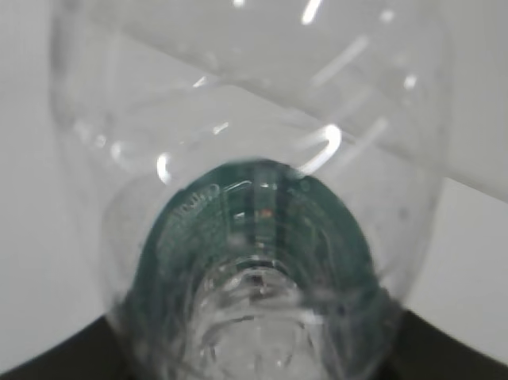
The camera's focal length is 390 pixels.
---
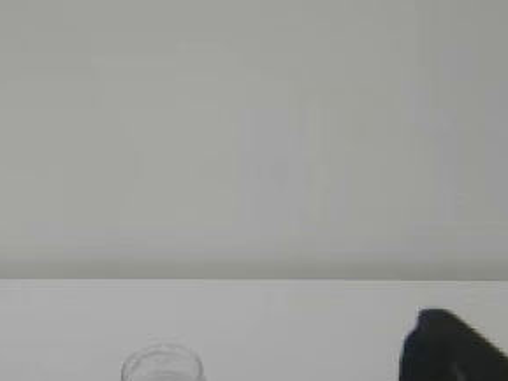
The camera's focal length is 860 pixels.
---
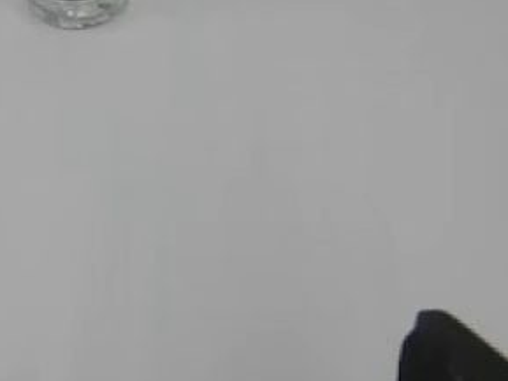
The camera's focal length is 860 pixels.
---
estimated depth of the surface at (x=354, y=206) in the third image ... 403 mm.
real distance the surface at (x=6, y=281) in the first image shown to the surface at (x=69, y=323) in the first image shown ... 56 mm.
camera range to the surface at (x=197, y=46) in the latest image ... 450 mm.
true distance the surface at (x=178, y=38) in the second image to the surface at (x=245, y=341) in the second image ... 202 mm.
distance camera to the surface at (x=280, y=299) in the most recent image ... 373 mm.
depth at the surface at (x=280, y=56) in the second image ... 570 mm.
